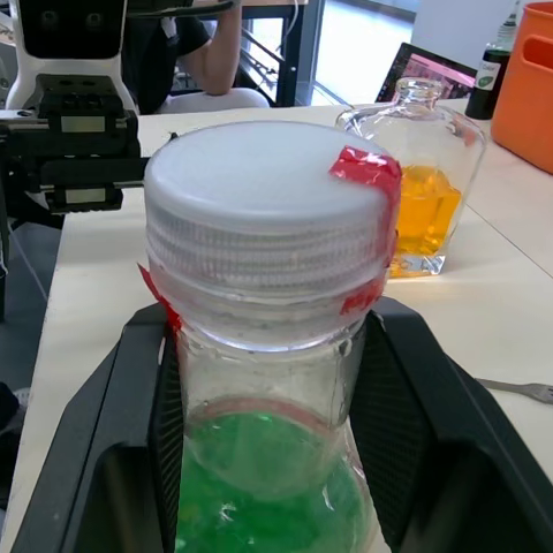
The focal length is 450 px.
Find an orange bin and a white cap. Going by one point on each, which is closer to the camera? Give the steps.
Orange bin: at (545, 45), depth ≈ 47.4 cm
White cap: at (254, 225), depth ≈ 5.7 cm
Depths: 5.7 < 47.4
Closer: white cap
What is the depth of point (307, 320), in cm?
6.5
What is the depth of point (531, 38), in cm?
48.3
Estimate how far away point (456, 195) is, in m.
0.313
